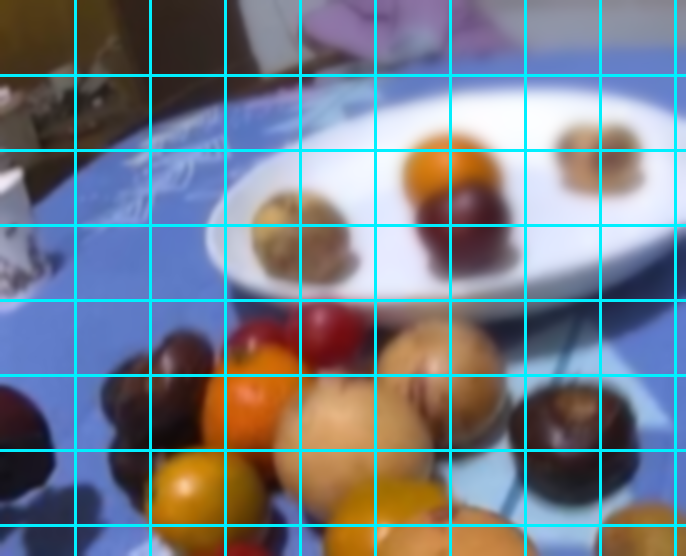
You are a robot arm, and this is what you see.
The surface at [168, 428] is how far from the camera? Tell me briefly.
About 0.209 meters from the camera.
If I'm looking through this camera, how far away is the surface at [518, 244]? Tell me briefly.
Somewhere near 0.295 meters.
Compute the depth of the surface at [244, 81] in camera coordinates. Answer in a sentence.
It's 1.550 meters away.
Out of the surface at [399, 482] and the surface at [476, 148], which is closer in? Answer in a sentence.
The surface at [399, 482] is the nearer one.
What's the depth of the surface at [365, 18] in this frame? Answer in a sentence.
I'd estimate 1.195 meters.
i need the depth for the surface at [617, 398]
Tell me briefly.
About 0.181 meters.
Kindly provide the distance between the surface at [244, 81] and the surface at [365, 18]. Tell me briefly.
Close to 0.448 meters.
